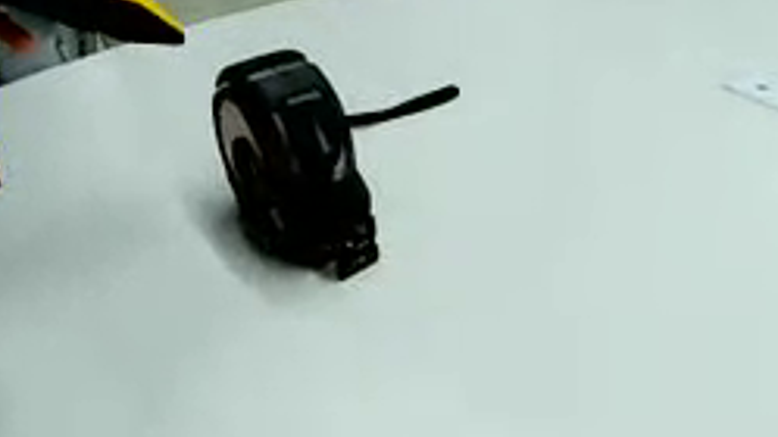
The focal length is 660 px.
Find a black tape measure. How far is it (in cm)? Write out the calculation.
Pixel: (279, 117)
Opposite edges: (298, 264), (335, 93)
Span in pixels = √((335 − 298)² + (264 − 93)²) = 175 px
Real span ≈ 8.0 cm
Depth = focal length × real span ÷ span in pixels = 660 × 8.0 ÷ 175 = 30.2 cm
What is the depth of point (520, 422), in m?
0.222
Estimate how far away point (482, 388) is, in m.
0.238
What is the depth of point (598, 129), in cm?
42.5
